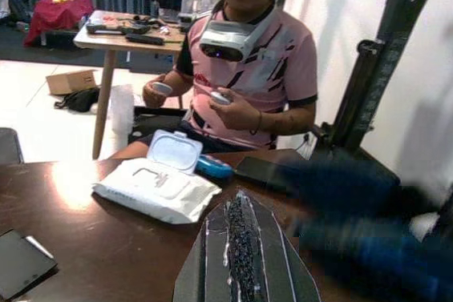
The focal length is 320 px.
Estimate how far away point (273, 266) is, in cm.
7.4
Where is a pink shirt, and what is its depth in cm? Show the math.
Location: (277, 76)
Opposite edges: (193, 79), (316, 77)
Apparent span = √((316 − 193)² + (79 − 77)²) = 123 px
True span ≈ 35.4 cm
Depth = focal length × true span ÷ apparent span = 320 × 35.4 ÷ 123 = 92.1 cm
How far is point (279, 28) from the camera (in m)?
0.879
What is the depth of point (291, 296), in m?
0.068
